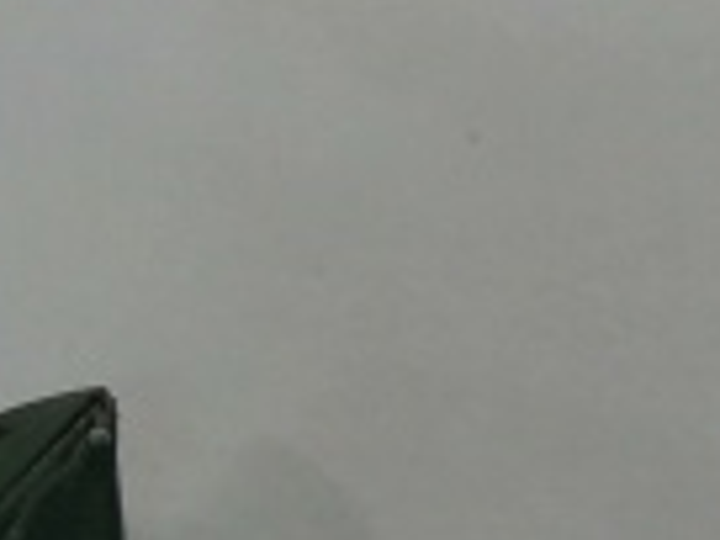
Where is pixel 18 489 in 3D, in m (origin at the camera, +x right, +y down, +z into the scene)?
(-0.022, 0.015, 0.077)

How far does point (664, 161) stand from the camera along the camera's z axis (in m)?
0.129

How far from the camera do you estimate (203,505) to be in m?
0.112

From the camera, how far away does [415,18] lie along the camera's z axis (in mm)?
144

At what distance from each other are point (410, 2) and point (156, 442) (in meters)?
0.064

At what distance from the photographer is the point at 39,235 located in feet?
0.430

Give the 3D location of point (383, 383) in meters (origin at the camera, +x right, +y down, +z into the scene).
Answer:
(0.003, 0.012, 0.117)

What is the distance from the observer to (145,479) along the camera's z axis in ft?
0.374

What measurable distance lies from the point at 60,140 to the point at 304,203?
0.030 meters

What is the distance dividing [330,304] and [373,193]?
1.5 cm

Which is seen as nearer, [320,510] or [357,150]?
[320,510]

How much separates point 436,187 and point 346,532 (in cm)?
4.1

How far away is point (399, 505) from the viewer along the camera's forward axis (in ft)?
0.361

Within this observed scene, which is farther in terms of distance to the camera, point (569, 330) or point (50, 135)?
point (50, 135)

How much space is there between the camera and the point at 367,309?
0.122m

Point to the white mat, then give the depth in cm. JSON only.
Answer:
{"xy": [457, 76], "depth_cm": 13.9}

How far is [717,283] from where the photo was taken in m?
0.120
